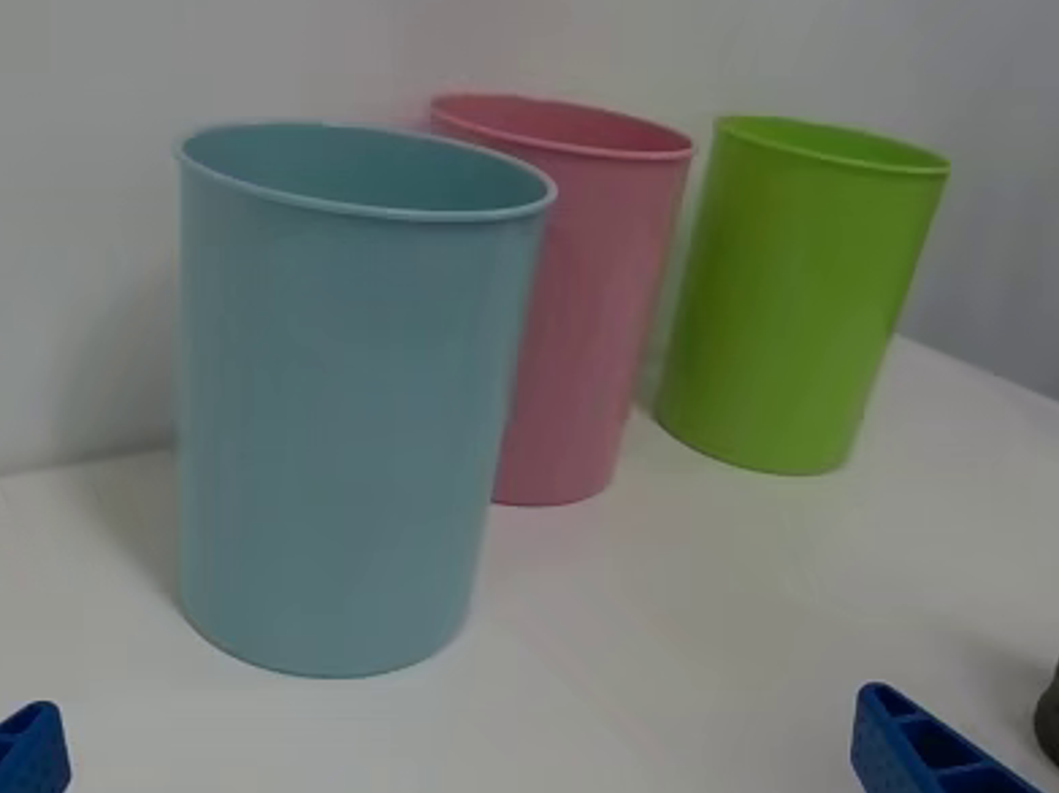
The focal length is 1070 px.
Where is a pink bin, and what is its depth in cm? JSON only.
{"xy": [597, 277], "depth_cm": 55.6}
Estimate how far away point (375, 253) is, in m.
0.377
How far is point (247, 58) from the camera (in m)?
0.552
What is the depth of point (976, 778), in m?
0.131
